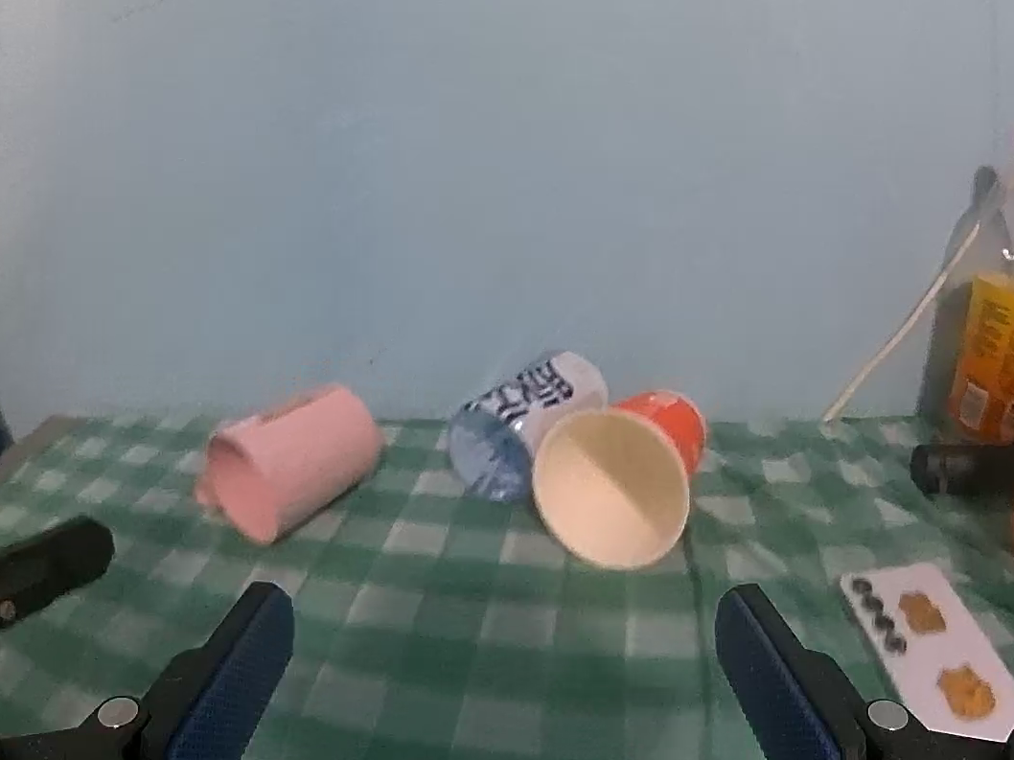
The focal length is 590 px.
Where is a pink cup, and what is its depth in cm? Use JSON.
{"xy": [278, 464], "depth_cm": 31.4}
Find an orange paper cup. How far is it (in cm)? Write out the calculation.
Pixel: (677, 416)
Edges: (640, 394), (702, 449)
Span in the image = sqrt((702 - 640)^2 + (449 - 394)^2) = 83 px
Physical span: about 5.1 cm
Depth = focal length * physical span / span in the image = 590 * 5.1 / 83 = 36.3 cm
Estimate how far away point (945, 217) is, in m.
0.35
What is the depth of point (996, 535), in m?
0.29
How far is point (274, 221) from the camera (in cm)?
42.1
